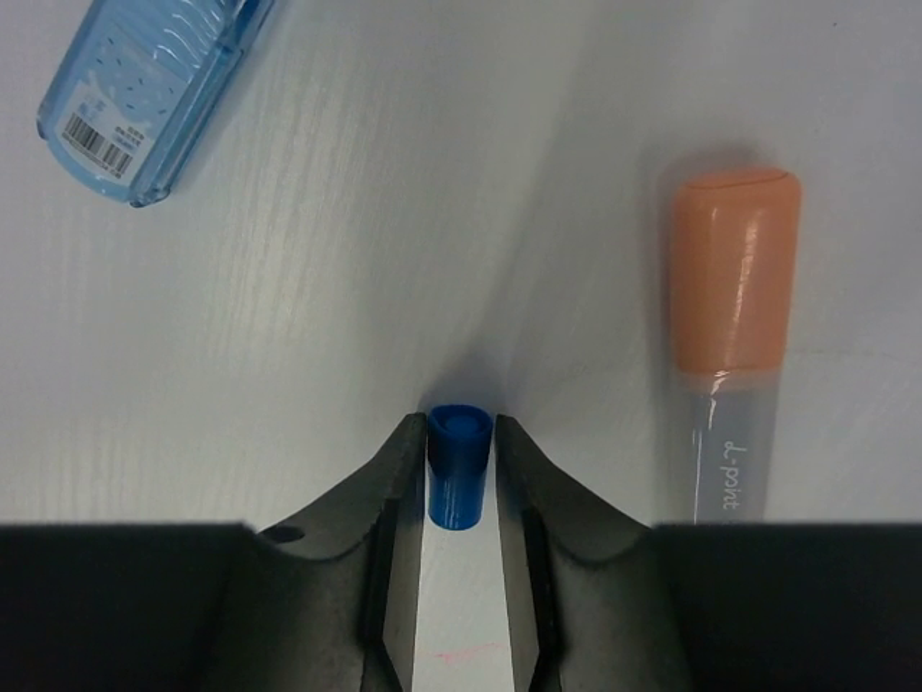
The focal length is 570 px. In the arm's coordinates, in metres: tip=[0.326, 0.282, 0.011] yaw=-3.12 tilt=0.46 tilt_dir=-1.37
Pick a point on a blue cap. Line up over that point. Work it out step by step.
Blue cap: at (458, 428)
Spot straight below the gripper: (460, 425)
Gap right in the image ≈ 0.000 m
Gap up in the image ≈ 0.005 m
Image right, in the arm's axes = (cos(yaw), sin(yaw)) = (cos(-3.12), sin(-3.12)) = (-1.000, -0.022)
Image up, in the arm's axes = (-sin(yaw), cos(yaw)) = (0.022, -1.000)
Move = gap right × image right + gap up × image up = 0.000 × (-1.000, -0.022) + 0.005 × (0.022, -1.000) = (0.000, -0.005) m
Goal = tip + move = (0.326, 0.282) + (0.000, -0.005) = (0.326, 0.277) m
Length of the move = √(0.000² + (-0.005)²) = 0.005 m
Lined up before moving (within 0.02 m)? 0.005 < 0.02, so yes
